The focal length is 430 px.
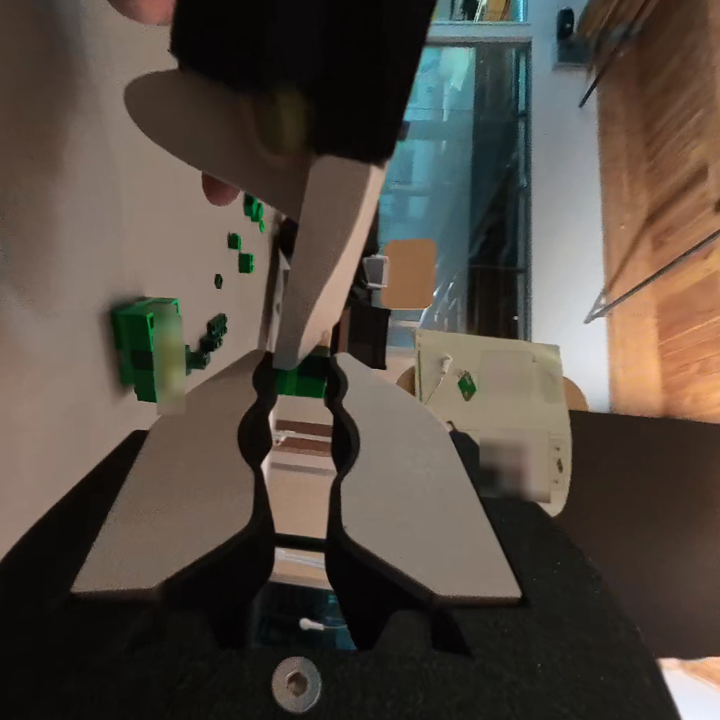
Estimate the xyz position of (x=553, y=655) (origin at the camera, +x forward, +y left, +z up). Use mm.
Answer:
(57, -25, -39)

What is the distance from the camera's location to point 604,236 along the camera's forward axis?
176.33 inches

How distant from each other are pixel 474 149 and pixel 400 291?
3.686 m

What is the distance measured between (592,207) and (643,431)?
476.0 centimetres

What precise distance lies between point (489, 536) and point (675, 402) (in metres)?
4.543

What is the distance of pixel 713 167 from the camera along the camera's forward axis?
334.4 cm

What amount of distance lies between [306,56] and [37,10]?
0.106 m

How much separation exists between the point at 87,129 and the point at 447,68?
6117mm

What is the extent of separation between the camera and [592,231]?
179.38 inches

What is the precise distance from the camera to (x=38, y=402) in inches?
5.04

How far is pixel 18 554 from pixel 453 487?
0.247ft

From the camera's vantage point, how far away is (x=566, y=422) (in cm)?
49.1

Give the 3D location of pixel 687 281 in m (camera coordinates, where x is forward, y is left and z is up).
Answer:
(3.931, -2.607, 0.612)

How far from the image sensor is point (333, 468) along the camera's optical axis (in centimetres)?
382.0

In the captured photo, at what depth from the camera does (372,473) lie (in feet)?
0.274

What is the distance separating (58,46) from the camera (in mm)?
132

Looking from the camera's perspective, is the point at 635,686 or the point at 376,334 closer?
the point at 635,686

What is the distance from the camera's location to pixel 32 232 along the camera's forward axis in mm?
123

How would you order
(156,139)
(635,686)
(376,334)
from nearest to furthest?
(635,686)
(156,139)
(376,334)

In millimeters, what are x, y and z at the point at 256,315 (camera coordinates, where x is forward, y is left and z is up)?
(439, 110, 45)

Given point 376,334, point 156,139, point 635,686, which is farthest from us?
point 376,334
